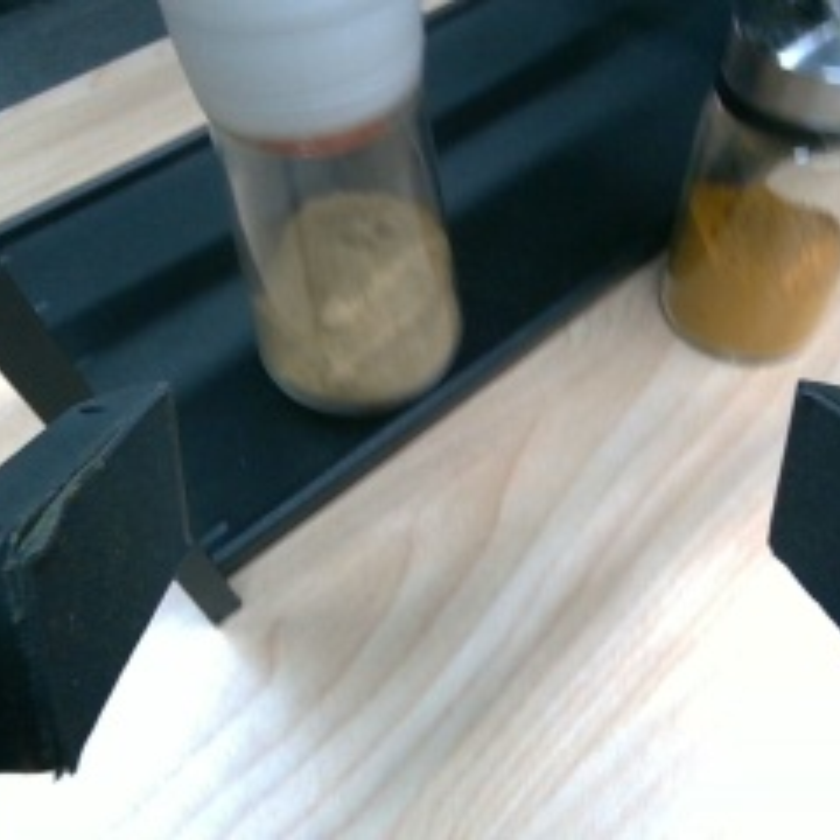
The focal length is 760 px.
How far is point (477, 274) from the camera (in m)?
0.28
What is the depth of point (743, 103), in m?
0.20
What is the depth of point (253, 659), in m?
0.20
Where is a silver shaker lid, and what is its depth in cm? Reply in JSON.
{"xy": [834, 61], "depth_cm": 18.4}
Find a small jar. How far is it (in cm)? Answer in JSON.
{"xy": [299, 64], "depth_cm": 16.4}
